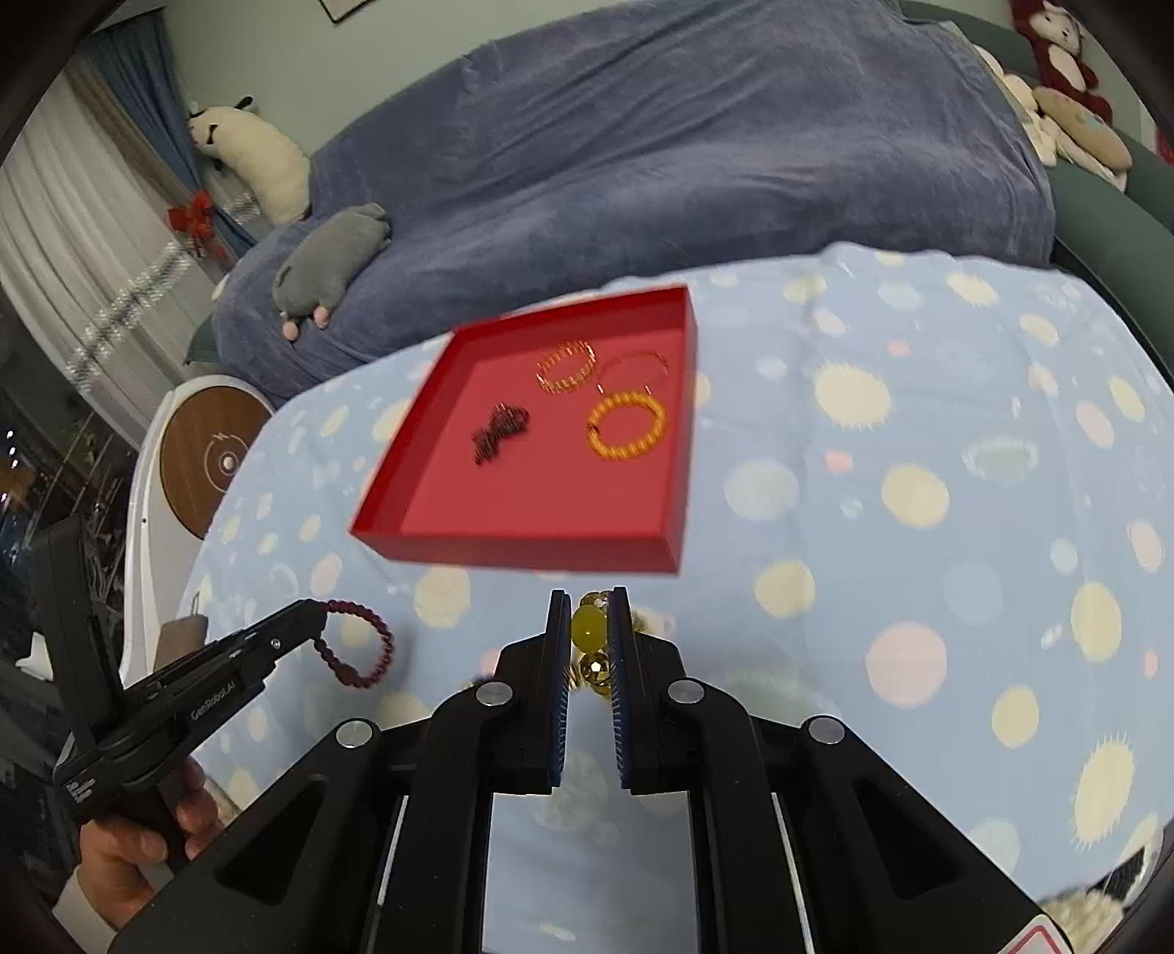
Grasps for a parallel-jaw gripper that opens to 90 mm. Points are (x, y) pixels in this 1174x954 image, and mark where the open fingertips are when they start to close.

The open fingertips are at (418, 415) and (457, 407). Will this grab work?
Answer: Yes

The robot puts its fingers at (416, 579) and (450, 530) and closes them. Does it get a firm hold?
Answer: Yes

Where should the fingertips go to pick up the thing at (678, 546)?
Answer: [[668, 391], [713, 383]]

